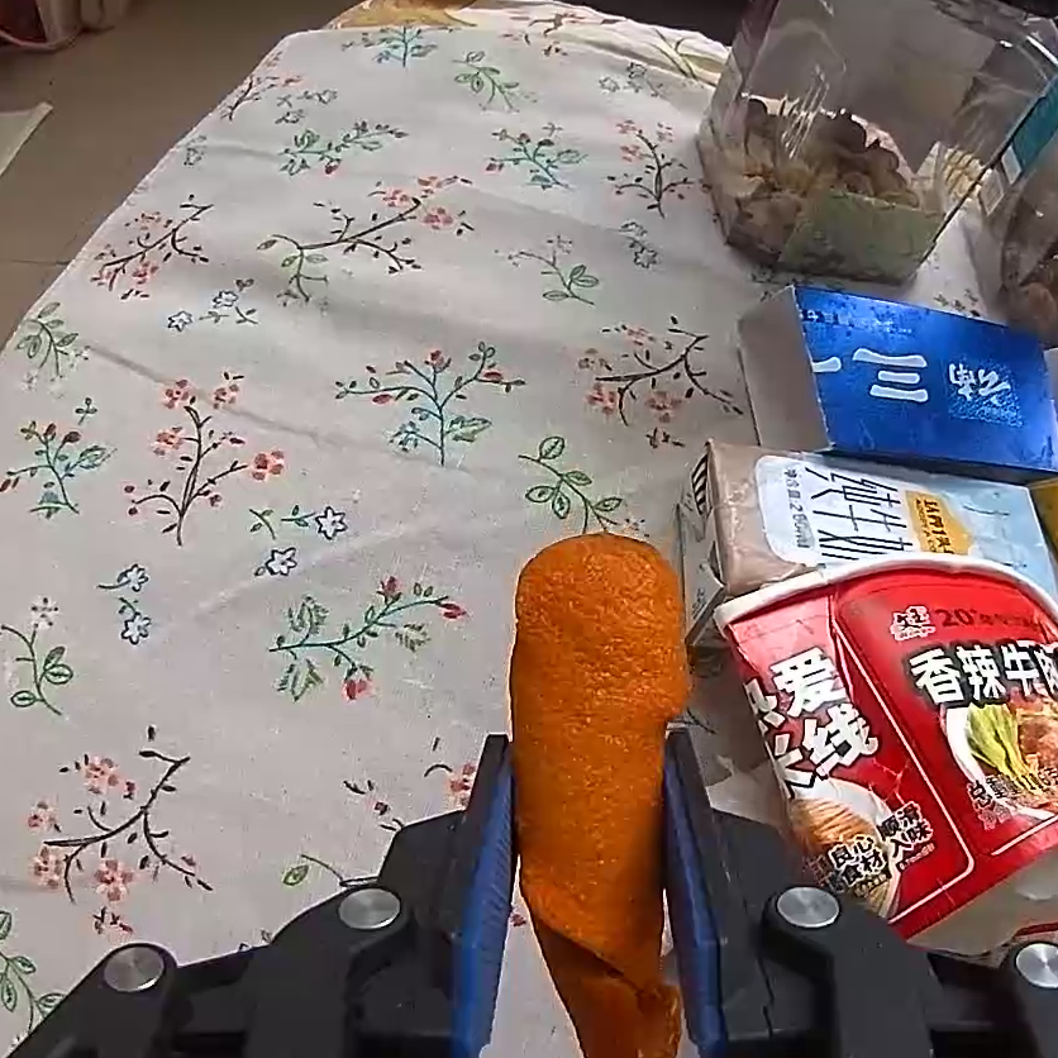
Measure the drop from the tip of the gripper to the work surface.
Roughly 73 millimeters.
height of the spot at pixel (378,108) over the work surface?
Roughly 0 millimeters.
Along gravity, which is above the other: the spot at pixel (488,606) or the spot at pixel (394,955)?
The spot at pixel (394,955).
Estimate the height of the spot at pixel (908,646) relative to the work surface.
Roughly 60 millimeters.
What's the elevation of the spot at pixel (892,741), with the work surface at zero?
Roughly 60 millimeters.
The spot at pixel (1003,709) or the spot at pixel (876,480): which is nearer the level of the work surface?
The spot at pixel (876,480).
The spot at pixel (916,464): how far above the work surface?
Roughly 31 millimeters.
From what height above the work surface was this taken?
Roughly 205 millimeters.
